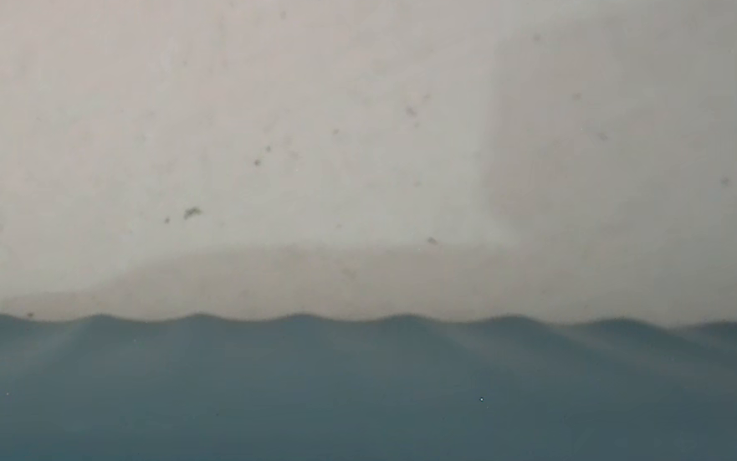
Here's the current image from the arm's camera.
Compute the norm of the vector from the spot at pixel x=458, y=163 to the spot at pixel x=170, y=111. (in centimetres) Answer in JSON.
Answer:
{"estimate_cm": 4.6}
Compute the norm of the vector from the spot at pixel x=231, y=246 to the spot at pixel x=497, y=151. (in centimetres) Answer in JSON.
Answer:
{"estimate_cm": 4.4}
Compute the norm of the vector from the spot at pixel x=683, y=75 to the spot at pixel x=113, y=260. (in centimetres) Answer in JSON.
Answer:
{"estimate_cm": 9.1}
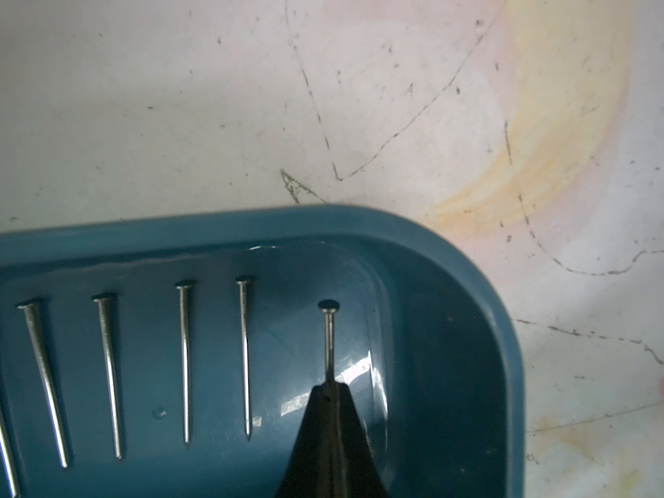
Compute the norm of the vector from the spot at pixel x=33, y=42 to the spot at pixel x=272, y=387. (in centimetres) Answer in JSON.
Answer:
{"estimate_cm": 15.5}
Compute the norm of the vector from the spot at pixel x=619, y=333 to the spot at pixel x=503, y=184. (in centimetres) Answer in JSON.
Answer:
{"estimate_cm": 10.6}
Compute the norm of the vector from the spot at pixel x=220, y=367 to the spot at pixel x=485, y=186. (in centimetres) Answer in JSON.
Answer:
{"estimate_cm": 14.2}
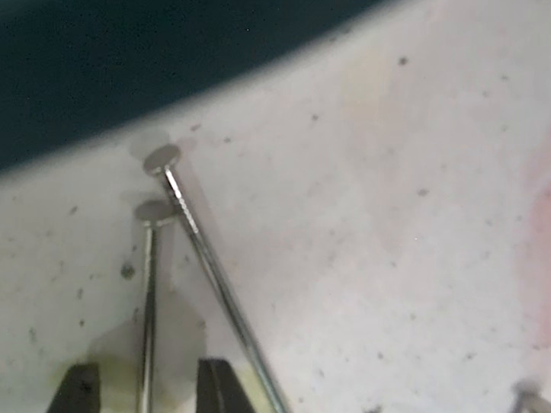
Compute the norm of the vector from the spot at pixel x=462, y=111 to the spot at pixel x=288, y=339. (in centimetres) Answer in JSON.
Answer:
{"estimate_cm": 5.1}
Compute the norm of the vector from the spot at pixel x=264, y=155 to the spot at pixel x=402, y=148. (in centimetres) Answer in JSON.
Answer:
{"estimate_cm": 2.5}
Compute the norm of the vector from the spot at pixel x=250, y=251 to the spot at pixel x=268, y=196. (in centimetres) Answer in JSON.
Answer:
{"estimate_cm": 1.0}
